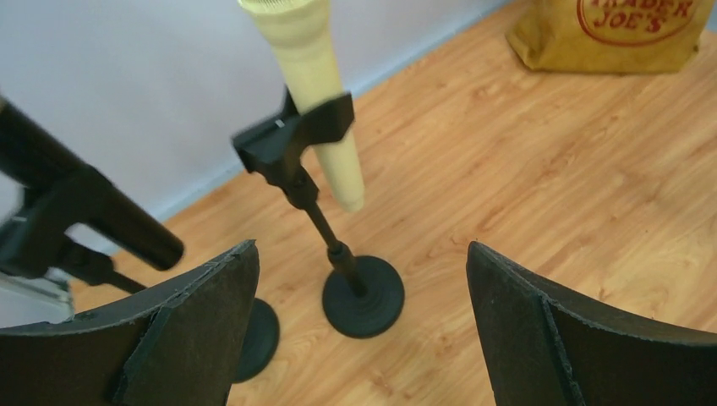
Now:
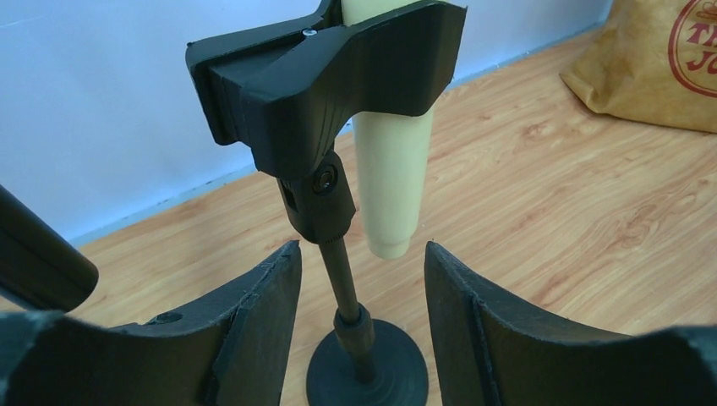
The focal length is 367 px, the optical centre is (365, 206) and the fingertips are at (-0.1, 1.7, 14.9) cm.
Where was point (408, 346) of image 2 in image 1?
[388, 270]
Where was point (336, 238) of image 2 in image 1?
[313, 207]
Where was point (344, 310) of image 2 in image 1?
[331, 247]
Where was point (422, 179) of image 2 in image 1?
[357, 166]
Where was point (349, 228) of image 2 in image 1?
[318, 200]
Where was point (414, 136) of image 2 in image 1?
[343, 149]
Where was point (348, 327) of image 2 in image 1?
[335, 255]
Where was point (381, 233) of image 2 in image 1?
[343, 198]
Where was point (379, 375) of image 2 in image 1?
[369, 290]
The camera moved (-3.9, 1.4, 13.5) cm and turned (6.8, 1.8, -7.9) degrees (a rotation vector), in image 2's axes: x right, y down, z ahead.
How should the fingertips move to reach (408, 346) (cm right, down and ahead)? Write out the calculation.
Same point in image 1: (388, 270)
Lens distortion: small
With the camera's turn undone = (388, 270) rotated by (-6.8, -1.8, 7.9) degrees = (365, 318)
Parallax in x = 365 - 408 = -43 px
Pixels from centre = 365 - 365 = 0 px
Depth = (focal length * move right - pixels from centre * move ahead) / parallax = (367 * (-3.9) - 0 * 13.5) / (-43) = (-1431.3 - 0) / (-43) = -1431.3 / (-43) = 33.3 cm
Right of the camera = (x - centre x) * depth / focal length = (408 - 365) * 33.3 / 367 = 3.9 cm
Down from the camera = (y - centre y) * depth / focal length = (346 - 206) * 33.3 / 367 = 12.7 cm
Offset = (right, down, depth) - fingertips = (3.9, 12.7, 33.3) - (-0.1, 1.7, 14.9) = (4.0, 11.0, 18.4) cm
Between the fingers? no
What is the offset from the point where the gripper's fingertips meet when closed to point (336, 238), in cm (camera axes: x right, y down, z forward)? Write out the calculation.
Same point in image 1: (313, 207)
Lens distortion: small
With the camera's turn undone = (313, 207) rotated by (-6.8, -1.8, 7.9) degrees = (298, 243)
Parallax in x = 298 - 336 = -38 px
Pixels from centre = 298 - 365 = -67 px
Depth = (focal length * move right - pixels from centre * move ahead) / parallax = (367 * (-3.9) - (-67) * 13.5) / (-38) = (-1431.3 - (-904.5)) / (-38) = -526.8 / (-38) = 13.9 cm
Right of the camera = (x - centre x) * depth / focal length = (336 - 365) * 13.9 / 367 = -1.1 cm
Down from the camera = (y - centre y) * depth / focal length = (238 - 206) * 13.9 / 367 = 1.2 cm
Offset = (right, down, depth) - fingertips = (-1.1, 1.2, 13.9) - (-0.1, 1.7, 14.9) = (-1.0, -0.5, -1.0) cm
Between the fingers? maybe
